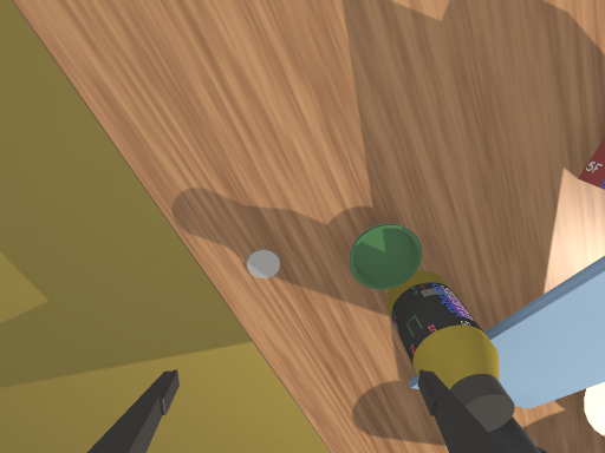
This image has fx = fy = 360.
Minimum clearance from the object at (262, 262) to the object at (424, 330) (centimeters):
8.5
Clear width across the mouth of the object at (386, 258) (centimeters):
4.7
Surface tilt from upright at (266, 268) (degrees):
90
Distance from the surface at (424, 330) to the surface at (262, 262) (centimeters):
11.4
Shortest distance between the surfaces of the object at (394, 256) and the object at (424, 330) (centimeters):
0.4
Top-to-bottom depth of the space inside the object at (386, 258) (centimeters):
0.9
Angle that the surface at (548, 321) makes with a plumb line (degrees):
67
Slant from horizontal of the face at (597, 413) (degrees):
23
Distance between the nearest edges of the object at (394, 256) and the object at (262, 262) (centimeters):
4.8
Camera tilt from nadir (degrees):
26
